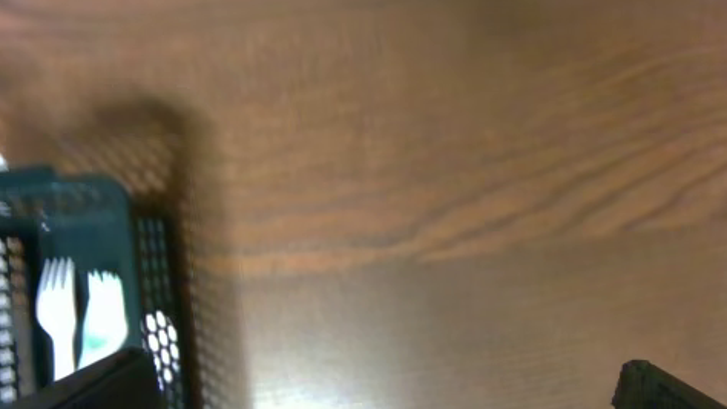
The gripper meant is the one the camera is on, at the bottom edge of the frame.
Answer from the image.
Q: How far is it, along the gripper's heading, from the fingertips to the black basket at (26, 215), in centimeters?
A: 22.9
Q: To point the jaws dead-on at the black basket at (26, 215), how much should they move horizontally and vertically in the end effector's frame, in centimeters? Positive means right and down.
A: -24.2, 7.0
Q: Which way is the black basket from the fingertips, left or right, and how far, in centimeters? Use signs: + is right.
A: -24.2
